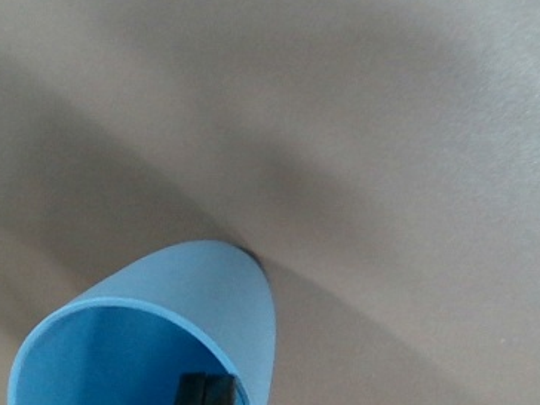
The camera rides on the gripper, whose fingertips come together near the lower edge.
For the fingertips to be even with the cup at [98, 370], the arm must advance 2.0 inches.
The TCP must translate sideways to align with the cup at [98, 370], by 1.7 inches to the left.
